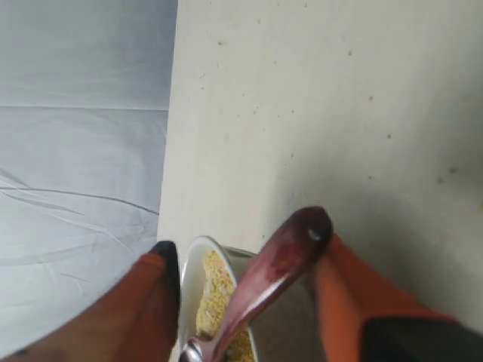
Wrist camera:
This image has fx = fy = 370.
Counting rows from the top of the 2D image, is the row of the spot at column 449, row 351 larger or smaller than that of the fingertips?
The row number is larger for the spot at column 449, row 351.
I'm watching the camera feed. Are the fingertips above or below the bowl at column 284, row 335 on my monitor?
The fingertips appear above the bowl at column 284, row 335 in the photo.
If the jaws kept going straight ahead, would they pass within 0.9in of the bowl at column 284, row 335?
no
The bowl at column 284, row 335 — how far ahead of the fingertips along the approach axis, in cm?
About 1.2cm along the axis.
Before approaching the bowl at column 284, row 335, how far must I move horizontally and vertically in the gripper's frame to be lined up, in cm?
Move 1.5cm to the right and 3.9cm down.
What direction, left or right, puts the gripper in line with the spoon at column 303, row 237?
Right, no doubt.
